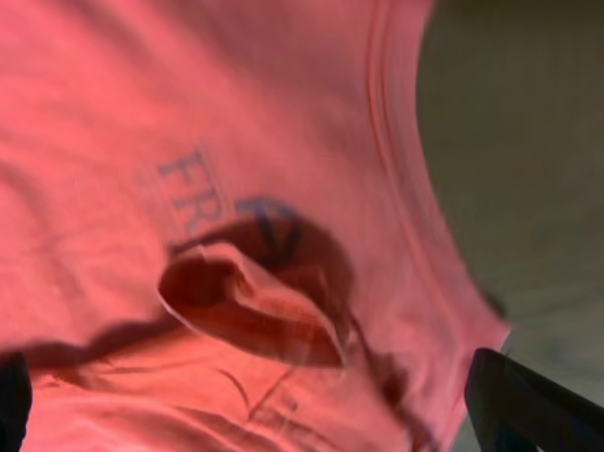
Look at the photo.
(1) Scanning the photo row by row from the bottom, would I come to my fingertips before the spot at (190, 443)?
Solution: no
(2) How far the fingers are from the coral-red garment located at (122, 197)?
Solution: 151 millimetres
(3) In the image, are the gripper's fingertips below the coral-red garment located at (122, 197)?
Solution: yes
